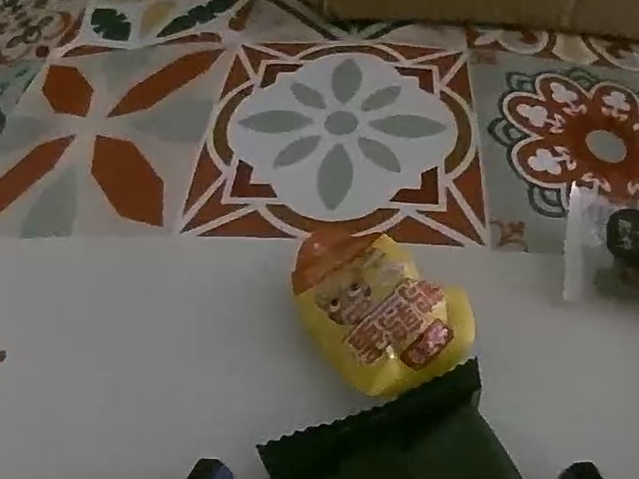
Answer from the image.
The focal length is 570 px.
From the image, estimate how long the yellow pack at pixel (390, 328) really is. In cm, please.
4.4
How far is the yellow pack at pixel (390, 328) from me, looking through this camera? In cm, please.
12.4
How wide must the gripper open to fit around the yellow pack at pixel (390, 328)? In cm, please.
3.0
